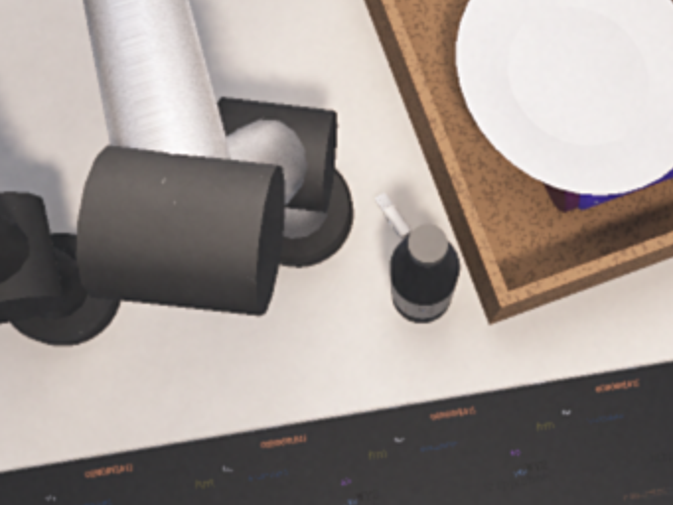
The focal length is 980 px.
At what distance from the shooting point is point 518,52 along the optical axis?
0.889 meters

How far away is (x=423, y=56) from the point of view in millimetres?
1009

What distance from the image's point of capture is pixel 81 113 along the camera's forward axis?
3.351 ft

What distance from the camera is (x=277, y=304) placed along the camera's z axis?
38.12 inches

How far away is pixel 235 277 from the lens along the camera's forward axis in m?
0.504

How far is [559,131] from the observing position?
0.874 metres

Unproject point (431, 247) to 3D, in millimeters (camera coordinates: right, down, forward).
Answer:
(72, -4, 735)

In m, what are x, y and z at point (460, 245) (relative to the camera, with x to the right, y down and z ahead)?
(0.122, -0.007, 0.949)

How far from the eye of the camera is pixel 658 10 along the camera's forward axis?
908 mm

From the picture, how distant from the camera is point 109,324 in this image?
97.1 cm

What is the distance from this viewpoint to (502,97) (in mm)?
870
